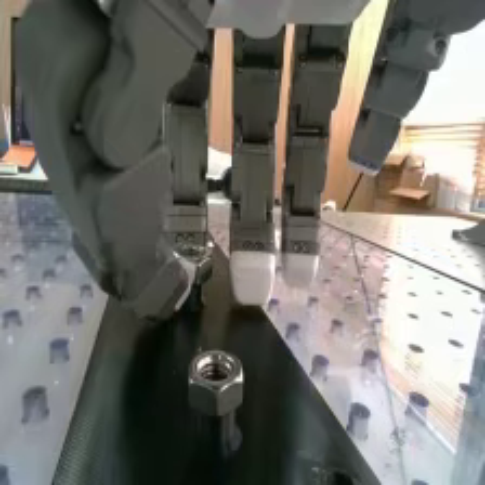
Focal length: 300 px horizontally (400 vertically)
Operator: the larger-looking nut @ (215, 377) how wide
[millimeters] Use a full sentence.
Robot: The physical width of the larger-looking nut @ (215, 377) comes out to 12 mm.
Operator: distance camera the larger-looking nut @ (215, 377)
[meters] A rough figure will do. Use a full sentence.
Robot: Seen from the camera, the larger-looking nut @ (215, 377) lies at a depth of 0.07 m.
